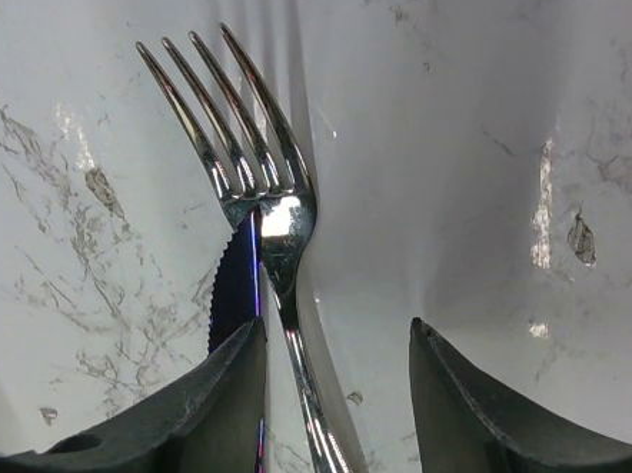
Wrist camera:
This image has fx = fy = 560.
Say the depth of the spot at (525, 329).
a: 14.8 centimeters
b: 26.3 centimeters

a

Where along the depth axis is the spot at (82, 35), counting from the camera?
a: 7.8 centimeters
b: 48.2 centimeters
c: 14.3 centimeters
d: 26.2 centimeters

c

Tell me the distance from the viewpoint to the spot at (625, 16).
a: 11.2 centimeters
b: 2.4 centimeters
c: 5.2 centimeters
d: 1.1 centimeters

a

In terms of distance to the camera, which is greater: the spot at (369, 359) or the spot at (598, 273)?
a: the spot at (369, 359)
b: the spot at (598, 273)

a

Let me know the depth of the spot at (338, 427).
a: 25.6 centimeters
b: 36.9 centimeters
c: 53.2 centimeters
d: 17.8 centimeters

d

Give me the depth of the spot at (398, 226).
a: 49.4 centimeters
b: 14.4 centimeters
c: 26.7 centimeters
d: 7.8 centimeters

b

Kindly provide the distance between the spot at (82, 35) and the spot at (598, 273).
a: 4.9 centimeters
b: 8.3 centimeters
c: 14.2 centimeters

c

